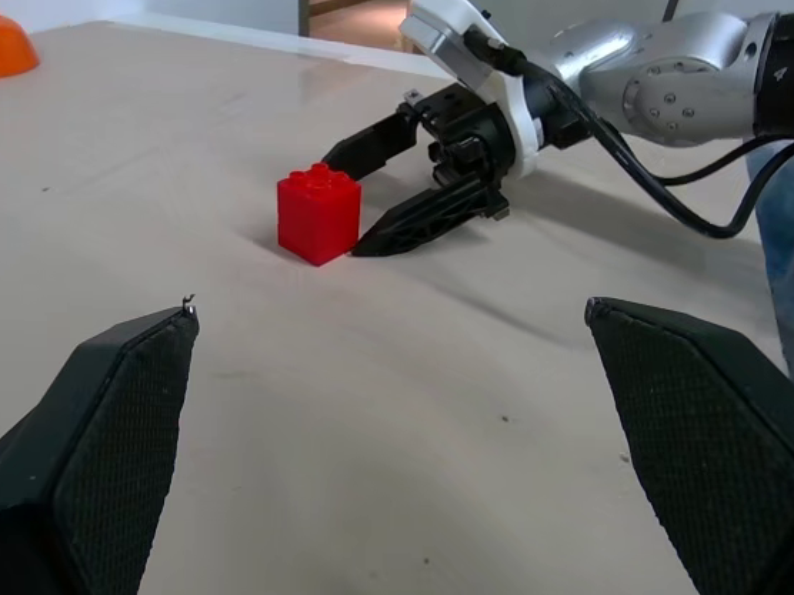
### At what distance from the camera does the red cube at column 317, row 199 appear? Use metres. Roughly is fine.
0.28 m

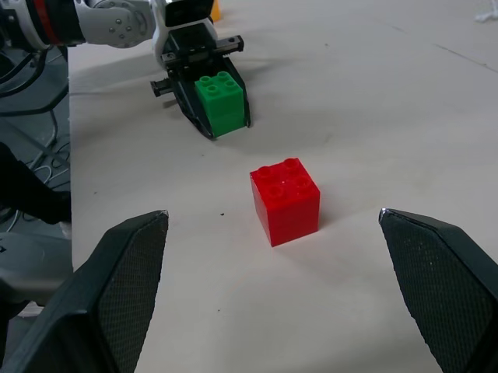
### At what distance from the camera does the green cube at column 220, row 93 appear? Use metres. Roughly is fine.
0.24 m

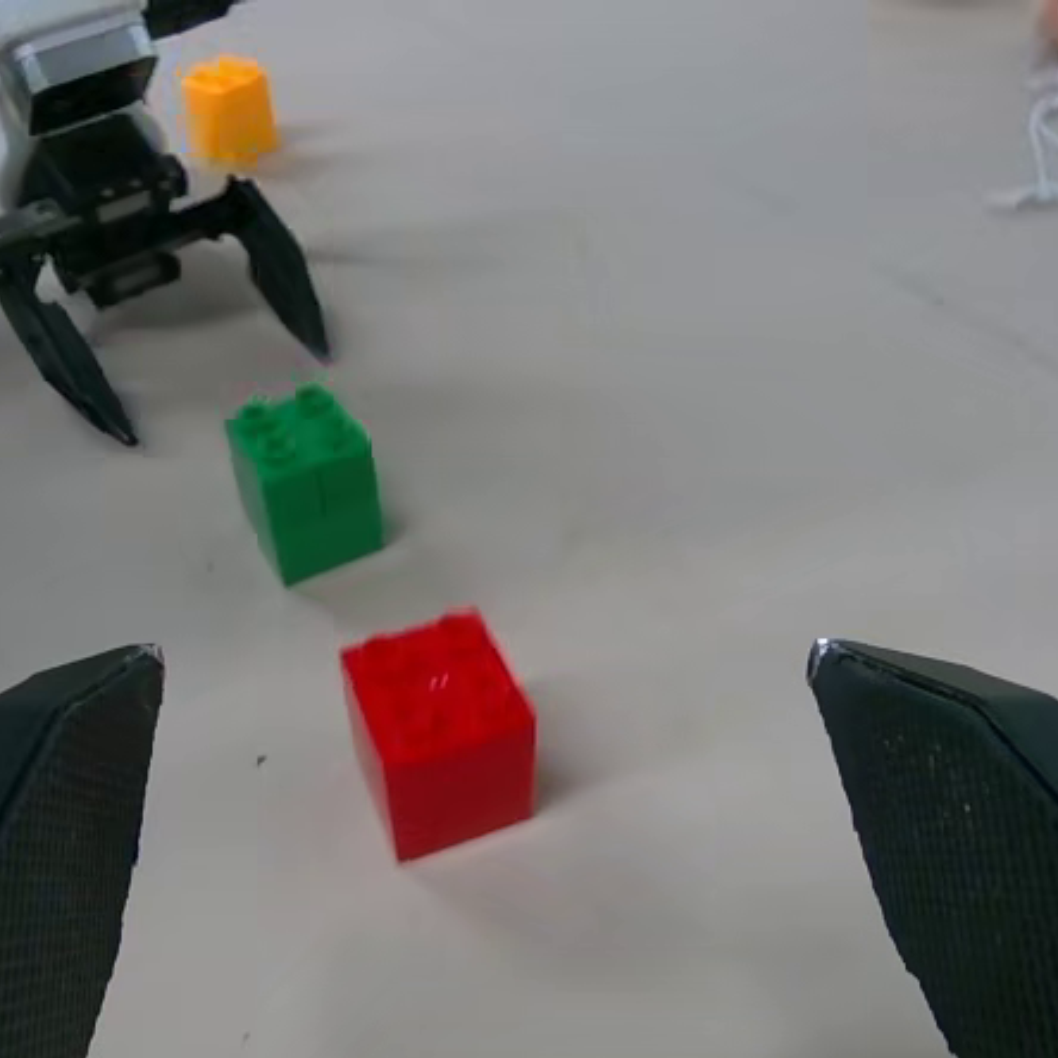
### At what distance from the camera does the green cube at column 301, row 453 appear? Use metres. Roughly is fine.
0.23 m

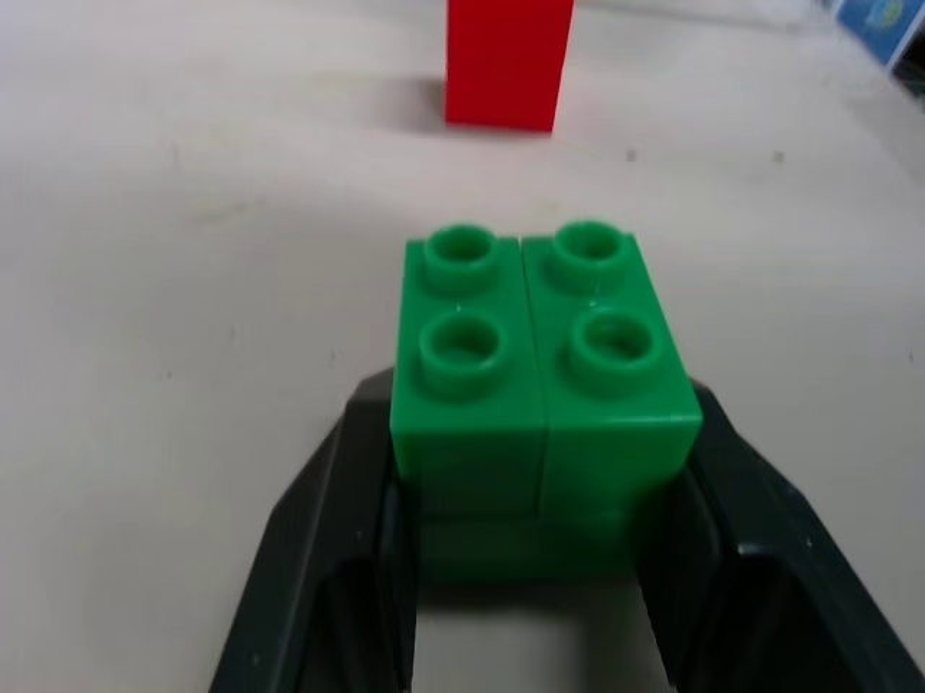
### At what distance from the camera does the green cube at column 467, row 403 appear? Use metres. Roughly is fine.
0.06 m

